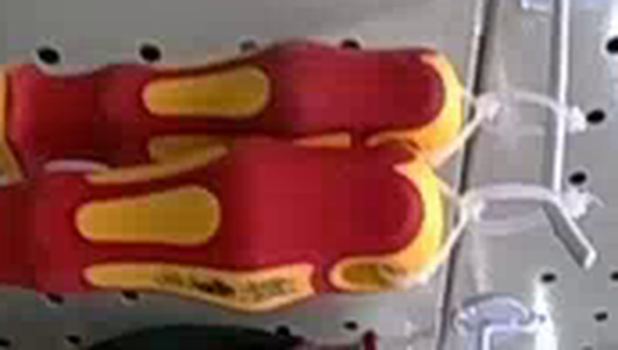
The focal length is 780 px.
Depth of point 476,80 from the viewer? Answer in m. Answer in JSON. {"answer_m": 0.242}
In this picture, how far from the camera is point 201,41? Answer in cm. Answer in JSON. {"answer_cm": 23.1}
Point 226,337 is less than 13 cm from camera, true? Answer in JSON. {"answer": false}
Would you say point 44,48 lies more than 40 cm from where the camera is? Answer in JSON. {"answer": false}
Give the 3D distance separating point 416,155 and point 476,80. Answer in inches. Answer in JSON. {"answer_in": 4.1}
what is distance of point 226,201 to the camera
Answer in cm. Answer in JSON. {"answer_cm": 13.8}
